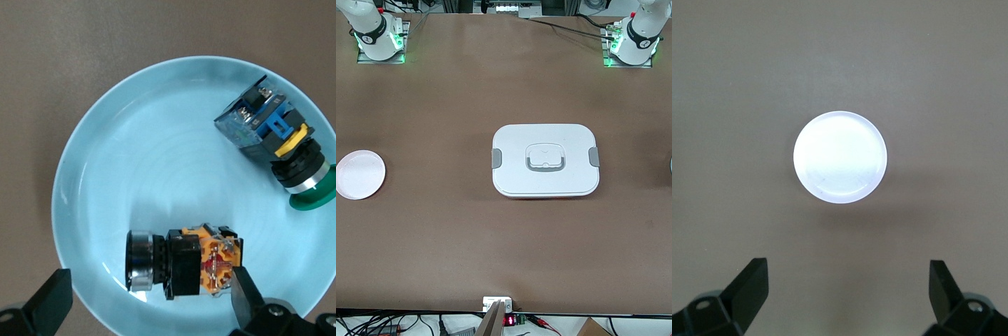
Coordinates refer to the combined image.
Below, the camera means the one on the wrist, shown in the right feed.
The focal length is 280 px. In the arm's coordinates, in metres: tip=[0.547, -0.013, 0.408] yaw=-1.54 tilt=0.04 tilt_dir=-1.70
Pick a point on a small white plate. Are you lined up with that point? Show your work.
Small white plate: at (840, 156)
Going straight down, the gripper lands at: (853, 170)
Gap right in the picture ≈ -0.027 m
Gap up in the picture ≈ 0.030 m
Picture right, in the arm's axes = (cos(yaw), sin(yaw)) = (cos(-1.54), sin(-1.54)) = (0.031, -1.000)
Picture up, in the arm's axes = (-sin(yaw), cos(yaw)) = (1.000, 0.031)
Move = gap right × picture right + gap up × picture up = -0.027 × (0.031, -1.000) + 0.030 × (1.000, 0.031) = (0.029, 0.028) m
Goal = tip + move = (0.547, -0.013) + (0.029, 0.028) = (0.576, 0.015) m
Length of the move = √(0.029² + 0.028²) = 0.040 m
Lined up (within 0.02 m)? 0.040 ≥ 0.02, so no
